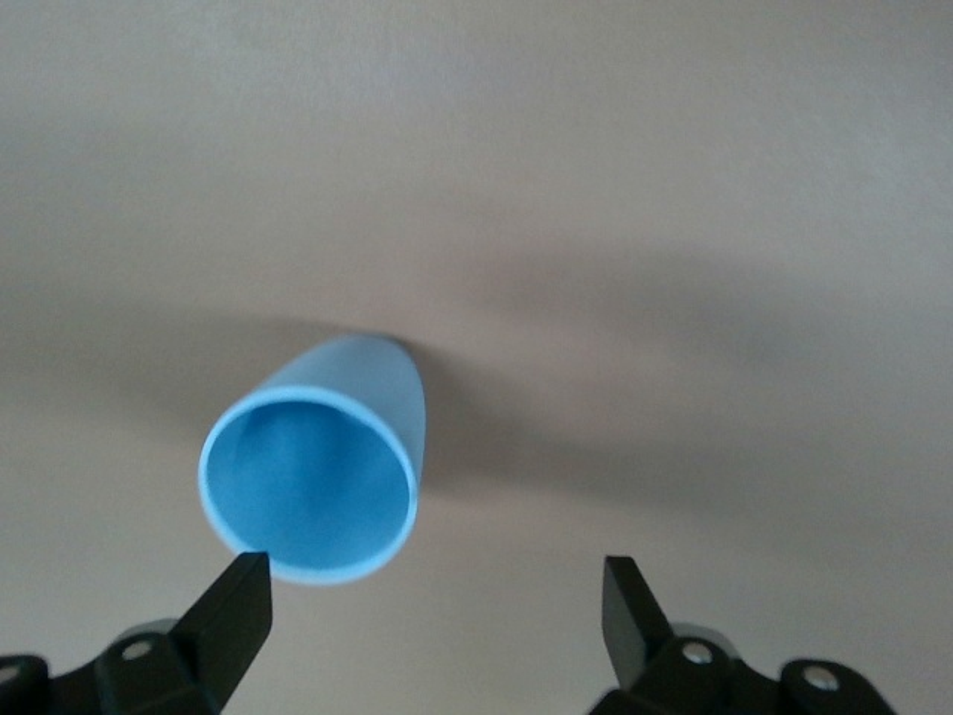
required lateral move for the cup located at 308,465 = Left.
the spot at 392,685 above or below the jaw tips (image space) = Below.
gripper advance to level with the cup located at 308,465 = 10.3 cm.
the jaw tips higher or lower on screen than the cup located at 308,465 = Lower.
